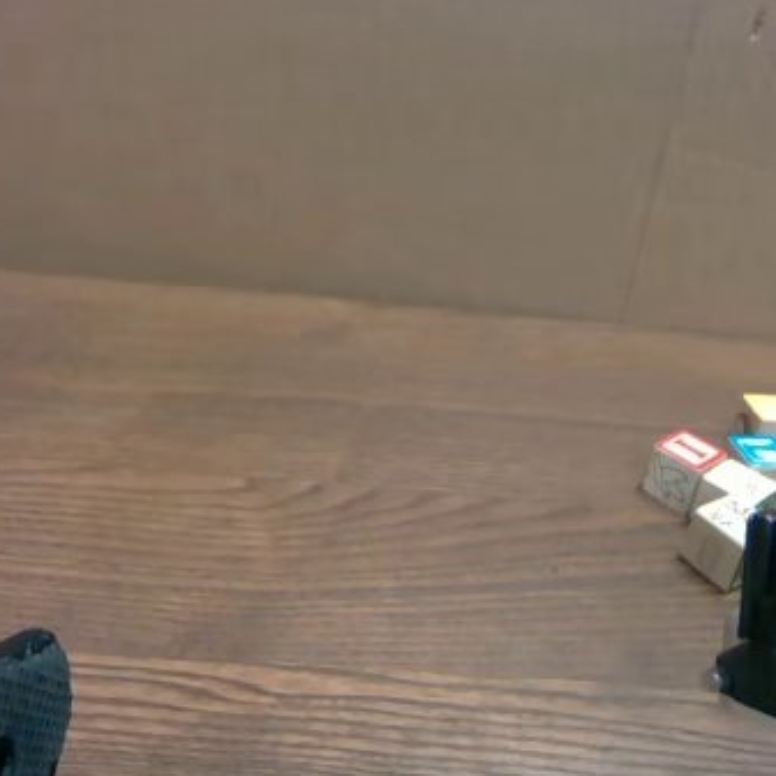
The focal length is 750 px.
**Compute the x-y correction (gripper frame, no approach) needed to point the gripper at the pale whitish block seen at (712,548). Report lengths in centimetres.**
Right: 12.5 cm; down: 14.5 cm

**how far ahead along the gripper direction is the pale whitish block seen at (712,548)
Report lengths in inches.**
8.7 in

